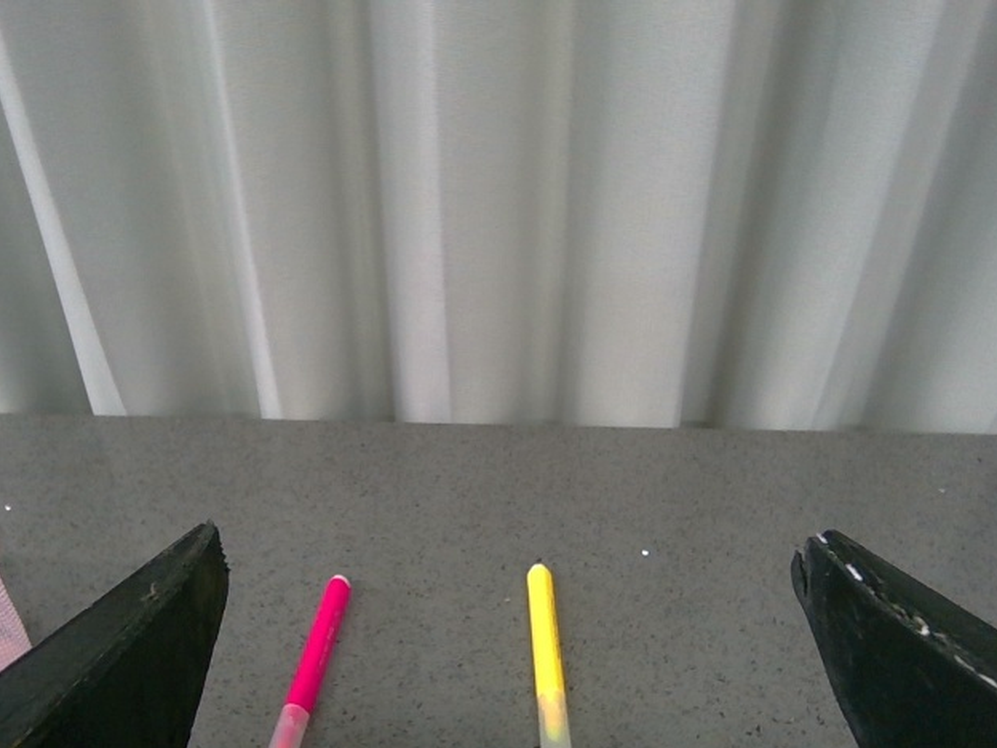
After rotating the frame by 180°, which direction from the pink pen at [301, 707], right or left, would you look to find the yellow marker at [550, 686]? Return JSON.
=> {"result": "left"}
Should a gripper that must stay clear of the yellow marker at [550, 686] avoid moving left from the pink pen at [301, 707], as seen by the camera? Return JSON.
=> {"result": "no"}
